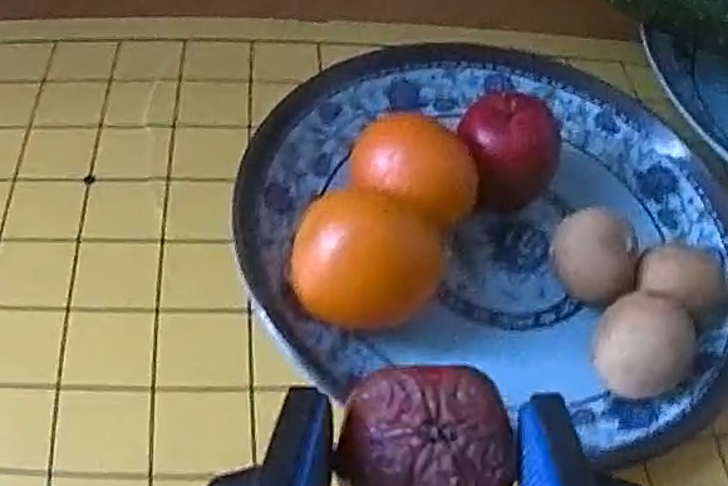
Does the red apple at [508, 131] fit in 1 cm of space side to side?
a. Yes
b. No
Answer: b. No
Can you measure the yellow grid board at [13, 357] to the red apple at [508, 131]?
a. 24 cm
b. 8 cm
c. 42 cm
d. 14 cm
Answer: d. 14 cm
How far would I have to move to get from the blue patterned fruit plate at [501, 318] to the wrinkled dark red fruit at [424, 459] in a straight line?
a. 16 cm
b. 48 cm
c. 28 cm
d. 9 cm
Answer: d. 9 cm
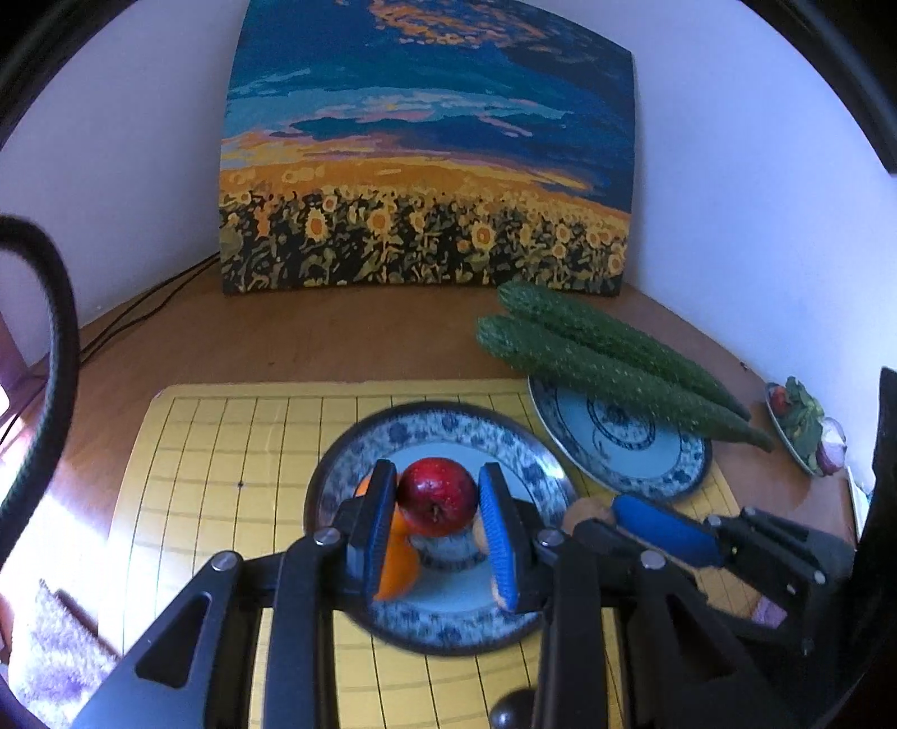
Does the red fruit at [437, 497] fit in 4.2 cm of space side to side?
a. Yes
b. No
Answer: a. Yes
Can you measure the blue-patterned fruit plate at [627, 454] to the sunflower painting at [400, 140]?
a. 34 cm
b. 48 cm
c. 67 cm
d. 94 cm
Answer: a. 34 cm
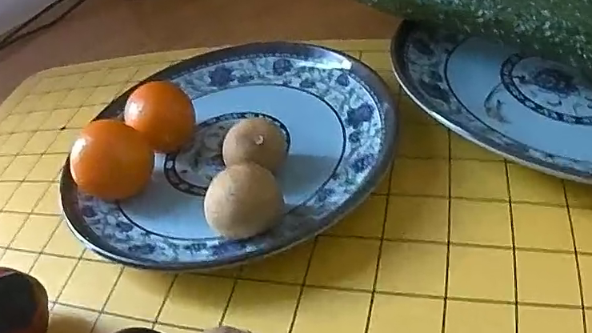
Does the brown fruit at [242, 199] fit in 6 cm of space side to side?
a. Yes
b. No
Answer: a. Yes
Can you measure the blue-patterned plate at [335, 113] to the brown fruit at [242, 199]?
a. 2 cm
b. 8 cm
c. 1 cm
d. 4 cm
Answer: b. 8 cm
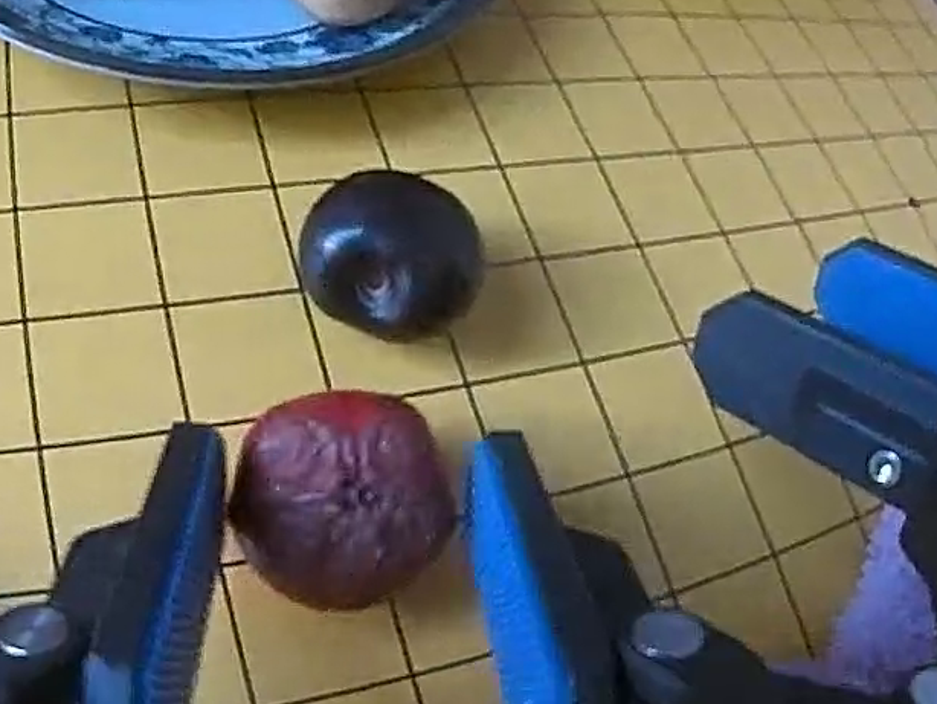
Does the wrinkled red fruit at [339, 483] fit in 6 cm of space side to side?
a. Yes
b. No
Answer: a. Yes
